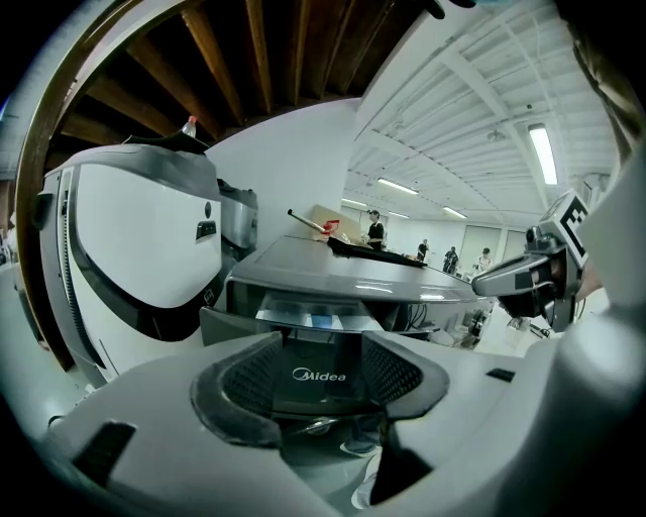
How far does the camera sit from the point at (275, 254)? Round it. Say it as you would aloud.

one foot

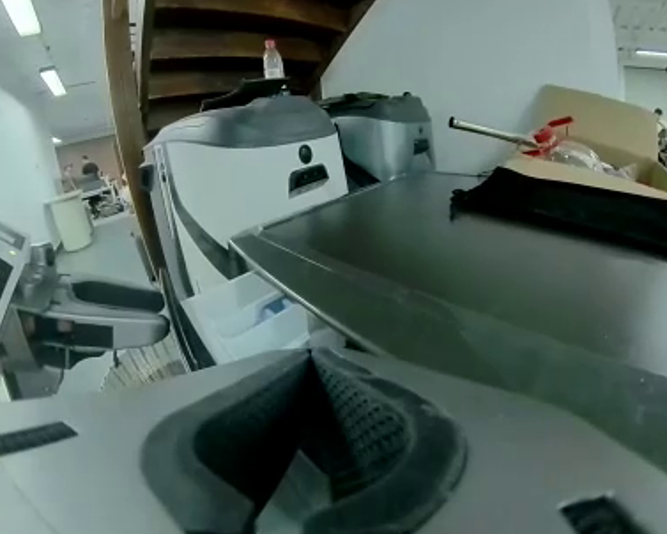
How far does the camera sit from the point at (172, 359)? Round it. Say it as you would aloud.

three feet

